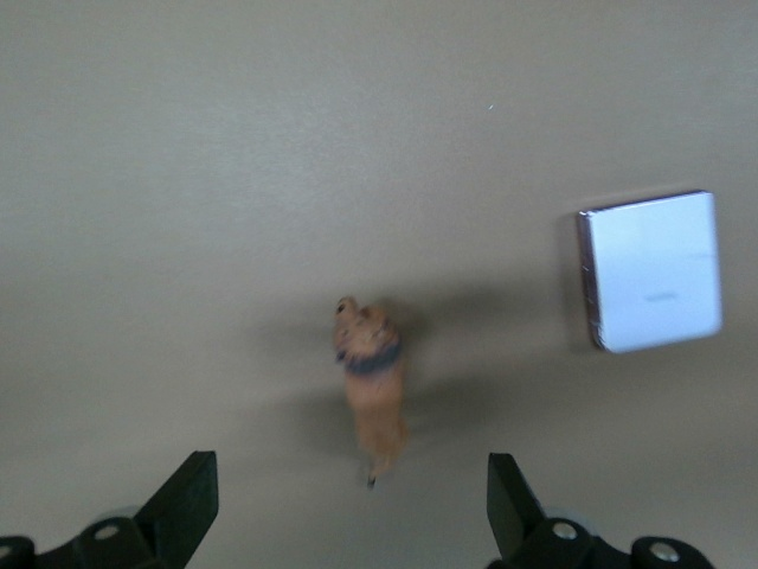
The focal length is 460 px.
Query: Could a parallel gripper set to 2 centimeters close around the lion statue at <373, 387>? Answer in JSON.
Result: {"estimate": false}
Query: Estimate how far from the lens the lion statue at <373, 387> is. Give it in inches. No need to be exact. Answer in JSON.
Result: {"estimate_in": 9}
